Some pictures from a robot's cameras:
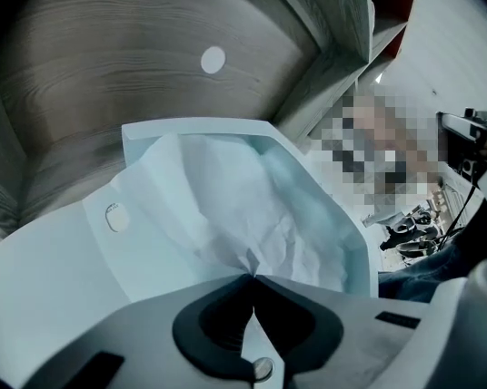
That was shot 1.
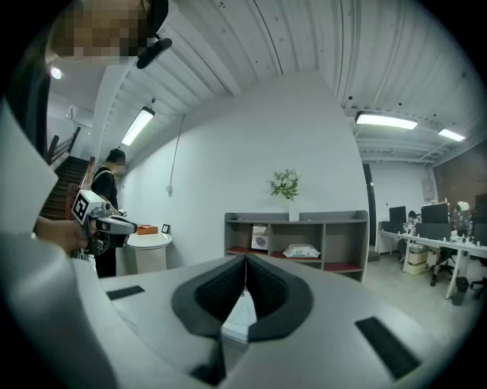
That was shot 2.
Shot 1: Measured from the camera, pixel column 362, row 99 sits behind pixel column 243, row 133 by 250 mm.
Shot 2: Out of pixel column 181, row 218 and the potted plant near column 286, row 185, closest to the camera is the potted plant near column 286, row 185.
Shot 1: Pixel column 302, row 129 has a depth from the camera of 409 mm.
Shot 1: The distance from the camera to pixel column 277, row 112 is 444 mm.
